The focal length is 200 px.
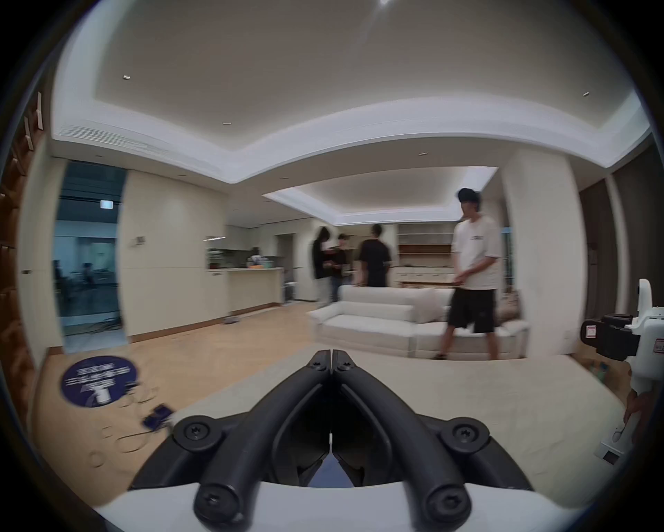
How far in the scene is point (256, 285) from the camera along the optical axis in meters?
4.221

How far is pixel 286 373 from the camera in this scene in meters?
0.993

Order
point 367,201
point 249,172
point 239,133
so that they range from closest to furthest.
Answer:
1. point 239,133
2. point 249,172
3. point 367,201

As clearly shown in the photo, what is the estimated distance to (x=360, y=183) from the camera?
3750 mm

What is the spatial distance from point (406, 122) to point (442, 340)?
7.494 feet

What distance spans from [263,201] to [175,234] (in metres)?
1.953

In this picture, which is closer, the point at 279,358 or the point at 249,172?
the point at 279,358

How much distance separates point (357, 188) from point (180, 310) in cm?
408.3

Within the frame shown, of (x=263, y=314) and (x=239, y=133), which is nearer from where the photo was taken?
(x=239, y=133)

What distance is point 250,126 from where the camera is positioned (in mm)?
1843

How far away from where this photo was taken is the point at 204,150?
81.85 inches

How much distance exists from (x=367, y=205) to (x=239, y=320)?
4334mm

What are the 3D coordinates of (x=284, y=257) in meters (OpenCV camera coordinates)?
(-1.567, -0.318, 6.335)

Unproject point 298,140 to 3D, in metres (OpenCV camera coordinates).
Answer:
(-0.424, -1.619, 2.165)

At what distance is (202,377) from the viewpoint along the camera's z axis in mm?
1438

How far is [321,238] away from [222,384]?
240.2cm

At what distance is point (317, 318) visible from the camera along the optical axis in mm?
2492

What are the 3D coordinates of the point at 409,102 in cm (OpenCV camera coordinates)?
(81.1, -170.8, 146.9)

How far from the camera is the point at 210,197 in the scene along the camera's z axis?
281.8 centimetres

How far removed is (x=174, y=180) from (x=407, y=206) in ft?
17.833

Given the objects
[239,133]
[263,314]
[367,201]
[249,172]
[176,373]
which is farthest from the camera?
[367,201]

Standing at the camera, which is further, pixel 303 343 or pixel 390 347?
pixel 303 343

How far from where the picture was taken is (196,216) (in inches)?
103.51
